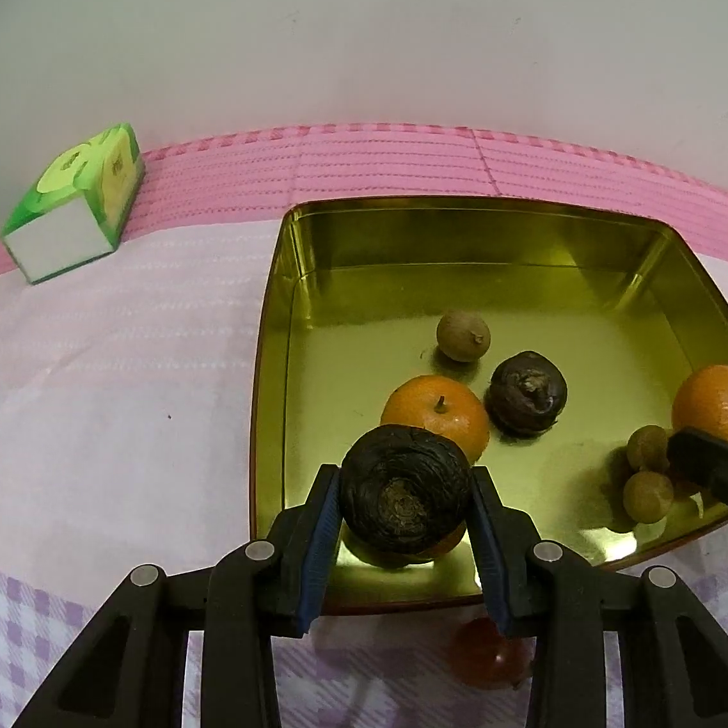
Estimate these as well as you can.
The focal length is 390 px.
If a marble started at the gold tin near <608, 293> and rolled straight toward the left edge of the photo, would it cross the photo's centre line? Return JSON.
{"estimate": "yes"}
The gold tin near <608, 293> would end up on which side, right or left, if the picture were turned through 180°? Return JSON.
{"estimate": "left"}
